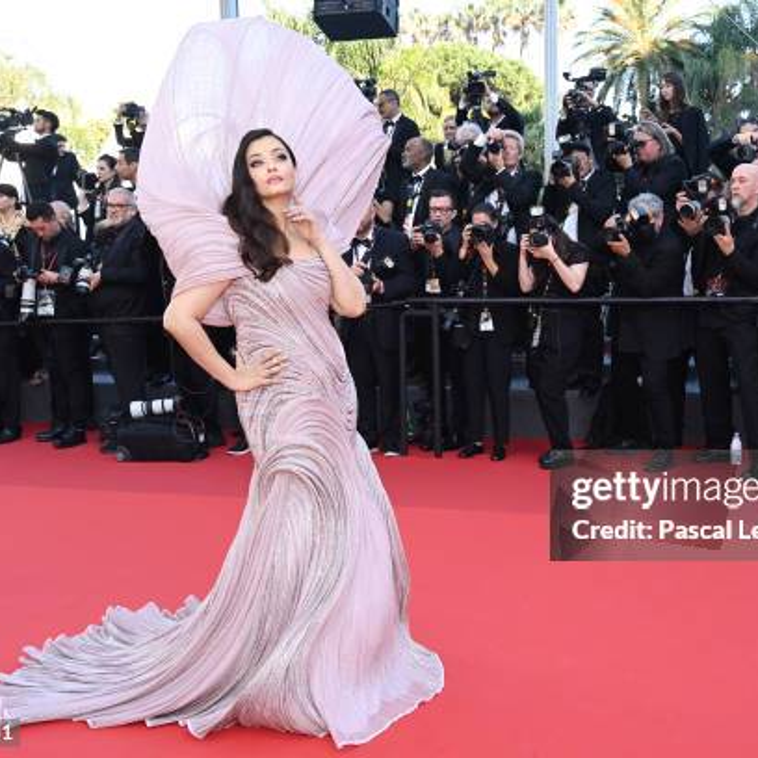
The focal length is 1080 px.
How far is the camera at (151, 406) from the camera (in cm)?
693.4
